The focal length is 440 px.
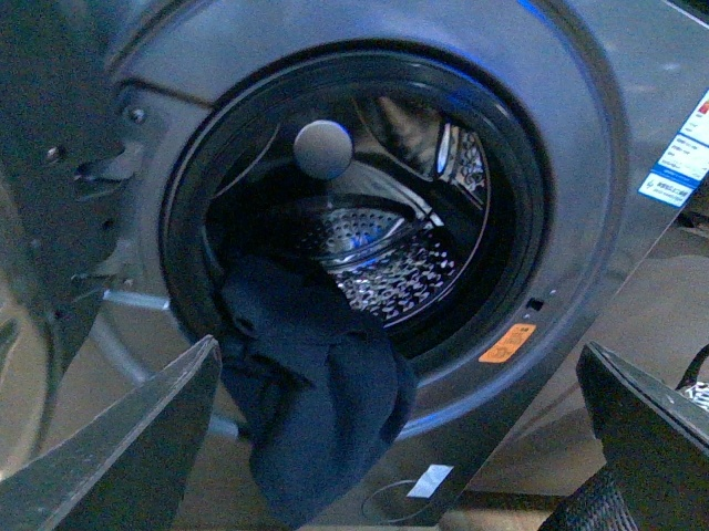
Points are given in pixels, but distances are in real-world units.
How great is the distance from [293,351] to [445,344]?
0.182m

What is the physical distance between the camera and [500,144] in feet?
1.223

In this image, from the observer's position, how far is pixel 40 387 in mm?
212

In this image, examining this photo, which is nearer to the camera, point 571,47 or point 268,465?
point 571,47

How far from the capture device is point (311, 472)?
0.438 m

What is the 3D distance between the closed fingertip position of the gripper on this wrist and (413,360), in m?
0.426

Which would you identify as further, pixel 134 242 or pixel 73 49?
pixel 134 242

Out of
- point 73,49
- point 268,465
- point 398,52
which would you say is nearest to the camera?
point 73,49

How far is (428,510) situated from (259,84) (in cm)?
64.5

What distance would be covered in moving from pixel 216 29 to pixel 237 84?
0.036 metres

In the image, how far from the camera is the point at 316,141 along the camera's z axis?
78.4cm

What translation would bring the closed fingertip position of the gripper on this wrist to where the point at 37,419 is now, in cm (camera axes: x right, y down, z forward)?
(-16.9, 5.6, 11.7)

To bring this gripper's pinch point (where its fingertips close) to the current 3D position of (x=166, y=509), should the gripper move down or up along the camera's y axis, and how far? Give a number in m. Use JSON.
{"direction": "down", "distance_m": 0.025}

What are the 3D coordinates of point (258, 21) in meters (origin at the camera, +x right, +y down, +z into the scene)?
(-0.063, -0.164, 0.287)

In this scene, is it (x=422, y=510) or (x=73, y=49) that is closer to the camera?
(x=73, y=49)

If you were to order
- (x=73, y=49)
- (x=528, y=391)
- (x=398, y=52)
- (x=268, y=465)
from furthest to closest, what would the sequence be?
1. (x=528, y=391)
2. (x=268, y=465)
3. (x=398, y=52)
4. (x=73, y=49)

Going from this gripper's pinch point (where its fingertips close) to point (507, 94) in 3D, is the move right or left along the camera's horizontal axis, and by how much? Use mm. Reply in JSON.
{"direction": "right", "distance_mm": 110}

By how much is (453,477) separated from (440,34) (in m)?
0.570

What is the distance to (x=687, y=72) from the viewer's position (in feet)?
1.124

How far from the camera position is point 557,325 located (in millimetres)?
493

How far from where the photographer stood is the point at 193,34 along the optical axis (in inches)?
11.19

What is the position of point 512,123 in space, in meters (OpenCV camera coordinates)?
(0.129, -0.121, 0.359)

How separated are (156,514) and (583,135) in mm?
404

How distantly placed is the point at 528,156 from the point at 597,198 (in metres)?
0.085

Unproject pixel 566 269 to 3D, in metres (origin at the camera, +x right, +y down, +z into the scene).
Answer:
(0.216, -0.003, 0.448)

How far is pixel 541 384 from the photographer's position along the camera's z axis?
0.550 meters

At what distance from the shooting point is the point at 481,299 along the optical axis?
0.490 m
